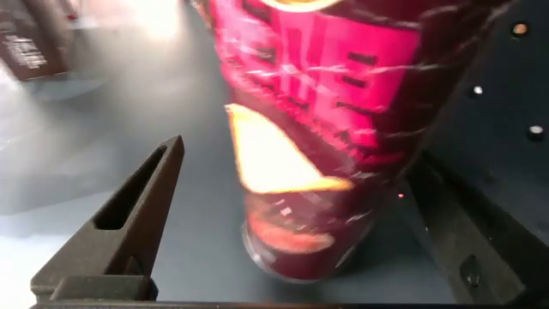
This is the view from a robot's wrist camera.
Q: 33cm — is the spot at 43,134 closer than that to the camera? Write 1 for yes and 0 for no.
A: 1
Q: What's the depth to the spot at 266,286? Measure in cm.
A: Approx. 16.7cm
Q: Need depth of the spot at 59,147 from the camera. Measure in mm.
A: Approx. 226mm
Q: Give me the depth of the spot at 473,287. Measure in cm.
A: Approx. 7.8cm
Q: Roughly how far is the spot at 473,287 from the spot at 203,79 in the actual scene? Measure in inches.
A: Approx. 10.0in
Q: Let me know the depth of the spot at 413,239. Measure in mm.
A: Approx. 182mm
